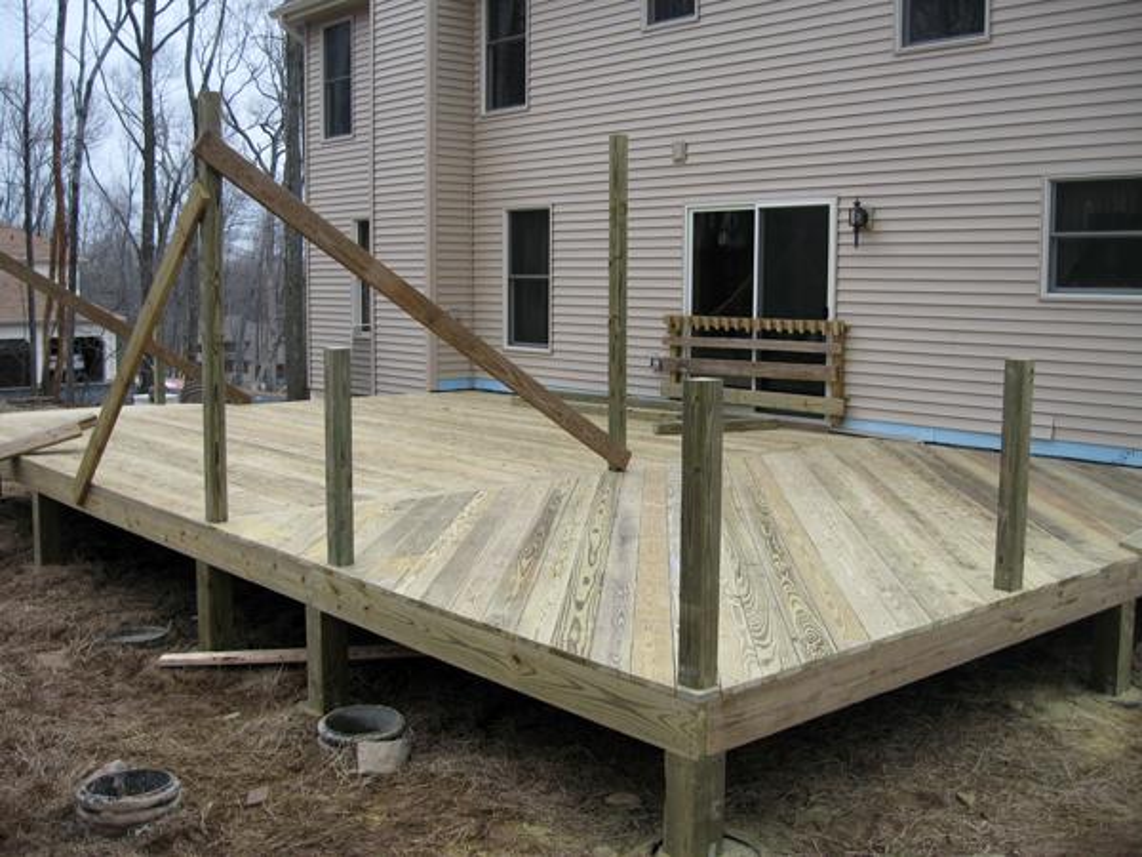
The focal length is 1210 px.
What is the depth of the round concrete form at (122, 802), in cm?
393.8
